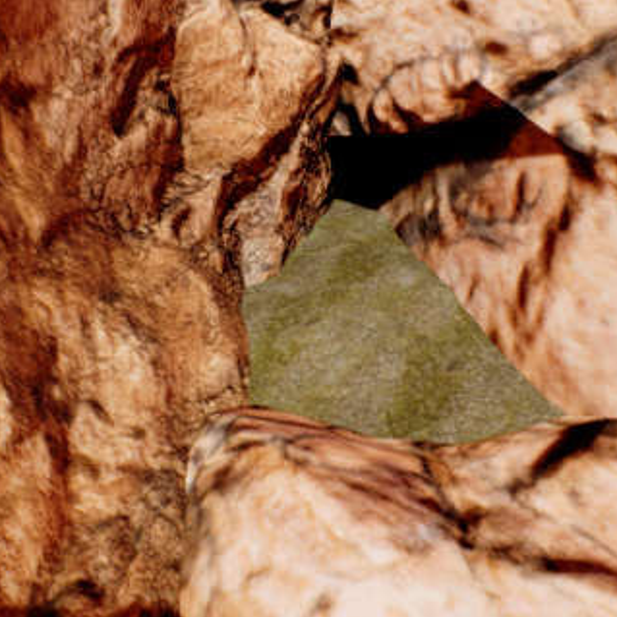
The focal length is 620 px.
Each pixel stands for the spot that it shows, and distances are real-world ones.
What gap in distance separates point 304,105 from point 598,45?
592cm

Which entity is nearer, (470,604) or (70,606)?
(70,606)

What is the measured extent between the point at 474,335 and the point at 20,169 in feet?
29.7

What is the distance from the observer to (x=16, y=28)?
703cm

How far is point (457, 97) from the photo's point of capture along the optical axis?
12.1 m

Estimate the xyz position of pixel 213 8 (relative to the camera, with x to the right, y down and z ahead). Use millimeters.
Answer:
(-1660, -5244, 10173)

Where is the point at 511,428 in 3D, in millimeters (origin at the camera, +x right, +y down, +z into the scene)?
(3423, 1949, 10879)

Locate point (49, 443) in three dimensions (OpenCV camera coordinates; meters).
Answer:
(-2.78, 1.40, 6.82)

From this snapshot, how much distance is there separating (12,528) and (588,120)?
33.5 feet

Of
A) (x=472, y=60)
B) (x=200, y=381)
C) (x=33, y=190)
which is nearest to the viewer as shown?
(x=33, y=190)

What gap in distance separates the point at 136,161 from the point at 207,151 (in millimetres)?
2252

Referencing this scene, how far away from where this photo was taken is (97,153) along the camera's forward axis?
30.0 feet

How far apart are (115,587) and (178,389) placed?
3.32 metres

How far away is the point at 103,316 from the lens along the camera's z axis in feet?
27.8

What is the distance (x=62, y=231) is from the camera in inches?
324

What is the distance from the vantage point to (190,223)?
12201 mm

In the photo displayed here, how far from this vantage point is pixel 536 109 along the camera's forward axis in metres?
10.9

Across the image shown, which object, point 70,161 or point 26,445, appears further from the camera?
point 70,161

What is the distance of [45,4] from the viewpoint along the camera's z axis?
24.4ft

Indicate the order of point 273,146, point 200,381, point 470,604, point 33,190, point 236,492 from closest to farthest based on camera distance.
point 33,190
point 470,604
point 236,492
point 200,381
point 273,146

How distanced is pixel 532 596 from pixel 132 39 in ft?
31.3

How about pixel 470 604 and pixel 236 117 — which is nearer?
pixel 470 604

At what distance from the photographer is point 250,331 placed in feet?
44.0
